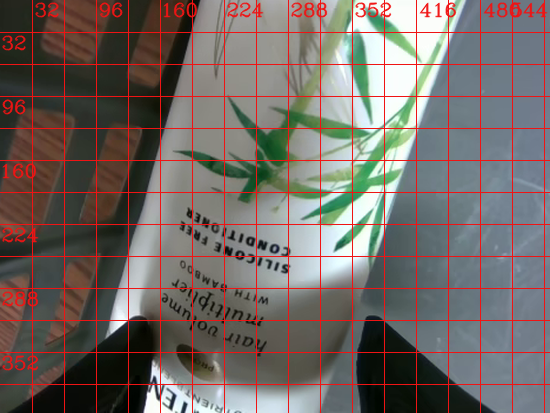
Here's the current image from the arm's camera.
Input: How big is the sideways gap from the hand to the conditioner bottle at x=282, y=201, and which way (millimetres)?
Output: From here, 7 mm to the right.
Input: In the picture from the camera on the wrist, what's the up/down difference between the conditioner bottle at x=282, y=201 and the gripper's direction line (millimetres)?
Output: Move 40 mm up.
